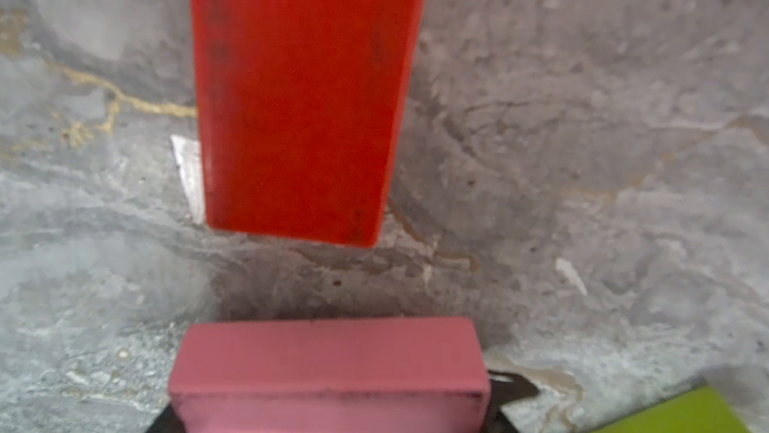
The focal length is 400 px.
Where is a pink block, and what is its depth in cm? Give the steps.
Pixel: (373, 390)
Endpoints: (169, 393), (489, 389)
Span in the image = sqrt((489 - 169)^2 + (393 - 389)^2) = 320 px
Actual span: about 5.9 cm
Depth = focal length * actual span / span in the image = 400 * 5.9 / 320 = 7.4 cm
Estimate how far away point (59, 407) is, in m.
0.111
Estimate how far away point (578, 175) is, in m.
0.077
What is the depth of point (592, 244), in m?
0.085
